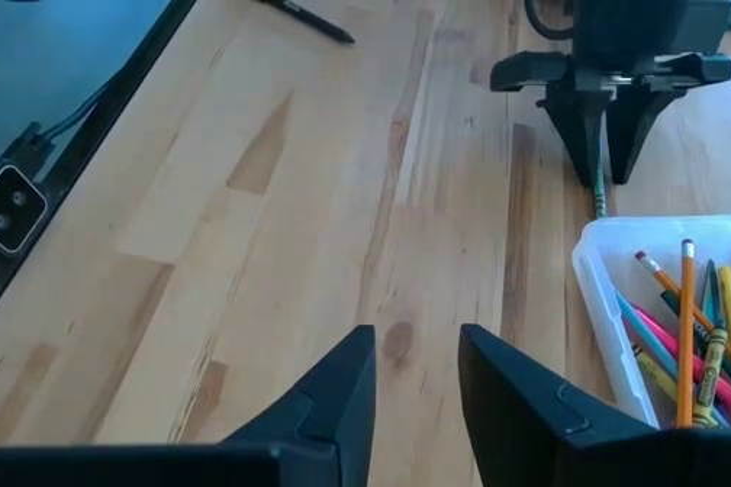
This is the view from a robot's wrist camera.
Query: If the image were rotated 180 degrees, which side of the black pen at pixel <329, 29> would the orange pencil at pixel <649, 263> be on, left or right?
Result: left
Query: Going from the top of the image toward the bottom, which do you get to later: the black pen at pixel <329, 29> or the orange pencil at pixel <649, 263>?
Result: the orange pencil
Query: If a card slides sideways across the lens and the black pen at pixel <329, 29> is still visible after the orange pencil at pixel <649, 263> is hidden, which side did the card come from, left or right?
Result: right
